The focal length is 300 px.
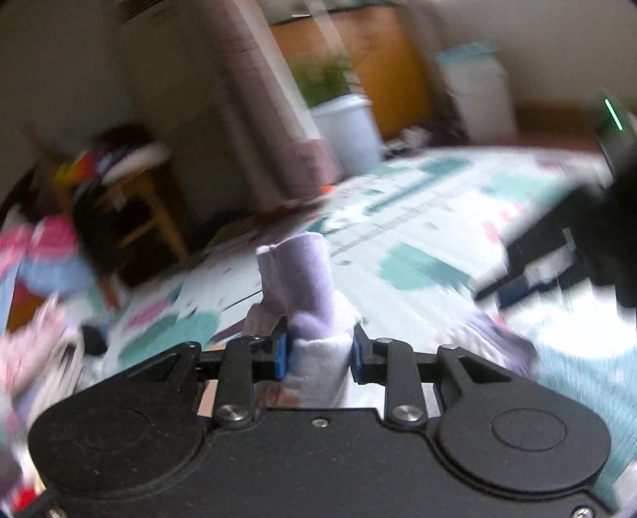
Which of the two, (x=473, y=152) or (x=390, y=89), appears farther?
(x=390, y=89)

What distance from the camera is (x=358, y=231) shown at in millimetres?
699

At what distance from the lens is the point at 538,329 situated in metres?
0.248

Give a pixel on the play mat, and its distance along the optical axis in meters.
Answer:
[419, 223], 0.608 meters

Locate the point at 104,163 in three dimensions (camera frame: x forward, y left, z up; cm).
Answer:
(87.8, 82.2, 36.3)

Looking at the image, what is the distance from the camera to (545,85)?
3.146 ft

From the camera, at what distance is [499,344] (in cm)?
26.1

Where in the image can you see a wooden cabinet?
[378,59]

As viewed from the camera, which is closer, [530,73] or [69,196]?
[69,196]

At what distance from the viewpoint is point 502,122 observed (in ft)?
3.648

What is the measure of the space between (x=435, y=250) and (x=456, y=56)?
1121 millimetres

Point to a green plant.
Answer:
(323,81)

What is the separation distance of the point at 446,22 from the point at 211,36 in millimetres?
1441

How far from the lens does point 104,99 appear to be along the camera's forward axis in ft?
3.883

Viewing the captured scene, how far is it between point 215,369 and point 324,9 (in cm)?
192.1

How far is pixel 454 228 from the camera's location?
526mm

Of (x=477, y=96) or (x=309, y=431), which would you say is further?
(x=477, y=96)

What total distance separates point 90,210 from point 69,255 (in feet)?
0.623

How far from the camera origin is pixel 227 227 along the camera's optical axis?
4.015 ft

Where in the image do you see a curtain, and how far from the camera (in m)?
[270, 120], 0.755 m

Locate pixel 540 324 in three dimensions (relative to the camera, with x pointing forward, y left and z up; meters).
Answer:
(0.251, -0.239, -0.072)
